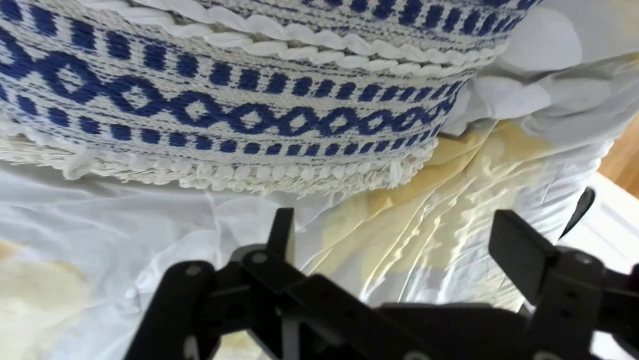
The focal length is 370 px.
Okay, the point at [485, 165] versus the point at [309, 310]: which one's closer to the camera? Reply in plain English. Depth-wise, of the point at [485, 165] and the point at [309, 310], the nearer is the point at [309, 310].
Estimate the true distance between the point at [566, 131] and the point at [34, 192]. Roughly is fine. Reply in plain English. From the point at [566, 131] to the point at [34, 192] it is 766 mm.
Length of the straight line joining the point at [584, 326] and the point at [485, 165]? Roughly is fine. Reply in plain English. The estimated distance from the point at [485, 165] to the point at [584, 326] is 569 mm.
The point at [309, 310] from the point at [323, 284], distance? Roughly is fine. Reply in plain English. The point at [323, 284] lies at a distance from the point at [309, 310] of about 10 mm.
Find the distance between the point at [34, 192] and the camera. Roughly is fine. Reply in plain English. In this image, the depth of the point at [34, 192] is roughly 447 mm.
Pick the farther one: the point at [584, 326] or the point at [595, 79]. Reply in plain English. Of the point at [584, 326] and the point at [595, 79], the camera is farther from the point at [595, 79].
Please determine whether the point at [566, 131] is closer to the camera than the point at [323, 284]. (Y/N) N
